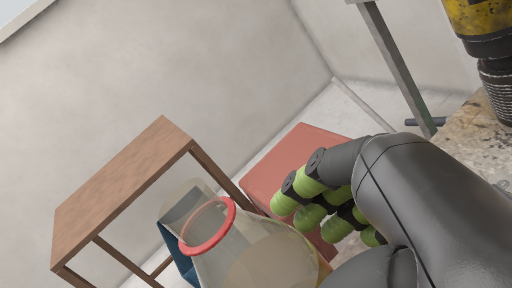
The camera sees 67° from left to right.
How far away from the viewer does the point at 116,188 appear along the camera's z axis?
3.863 ft

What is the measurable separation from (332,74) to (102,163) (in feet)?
4.429

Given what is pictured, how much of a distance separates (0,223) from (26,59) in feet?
2.397

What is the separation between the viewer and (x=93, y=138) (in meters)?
1.792

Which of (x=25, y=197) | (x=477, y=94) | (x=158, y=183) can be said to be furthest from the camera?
(x=158, y=183)

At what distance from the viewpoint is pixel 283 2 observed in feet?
6.677

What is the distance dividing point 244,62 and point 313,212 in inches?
73.62

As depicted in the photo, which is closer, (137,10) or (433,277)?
(433,277)

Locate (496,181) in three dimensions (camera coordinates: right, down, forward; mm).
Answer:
(162, 25, 260)

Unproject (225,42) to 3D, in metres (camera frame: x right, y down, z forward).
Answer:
(-0.154, -0.512, 1.952)

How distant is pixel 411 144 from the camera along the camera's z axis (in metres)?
0.123

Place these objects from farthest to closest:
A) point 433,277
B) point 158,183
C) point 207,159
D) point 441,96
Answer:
point 158,183 > point 441,96 > point 207,159 > point 433,277

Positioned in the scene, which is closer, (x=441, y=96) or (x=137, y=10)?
(x=441, y=96)

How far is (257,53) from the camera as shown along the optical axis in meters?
2.039

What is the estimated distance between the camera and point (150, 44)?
180.3 cm

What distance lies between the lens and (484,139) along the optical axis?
0.963 ft

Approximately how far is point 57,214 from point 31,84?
2.091ft

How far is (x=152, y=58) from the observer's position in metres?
1.821

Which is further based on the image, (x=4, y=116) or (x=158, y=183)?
(x=158, y=183)

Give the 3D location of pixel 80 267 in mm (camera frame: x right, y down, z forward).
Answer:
(-863, 607, 1904)

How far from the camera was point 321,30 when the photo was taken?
2.019 m

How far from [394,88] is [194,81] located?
0.975 meters

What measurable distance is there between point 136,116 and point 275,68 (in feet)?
2.543
